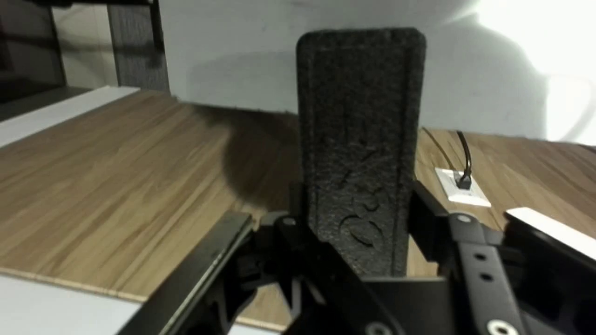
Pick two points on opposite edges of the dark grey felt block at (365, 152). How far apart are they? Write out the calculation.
True size ≈ 5.0 cm
Edges: (302, 152), (415, 152)
Size in the image = 415 − 302 = 113 px
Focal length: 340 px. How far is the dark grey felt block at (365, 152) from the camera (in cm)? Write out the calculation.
Distance = focal length × true size ÷ size in the image = 340 × 5.0 ÷ 113 = 15.0 cm
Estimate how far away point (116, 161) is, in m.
0.747
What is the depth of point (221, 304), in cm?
9.8
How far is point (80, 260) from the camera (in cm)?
48.0
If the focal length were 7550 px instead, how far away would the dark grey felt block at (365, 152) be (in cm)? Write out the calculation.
Distance = focal length × true size ÷ size in the image = 7550 × 5.0 ÷ 113 = 334.1 cm
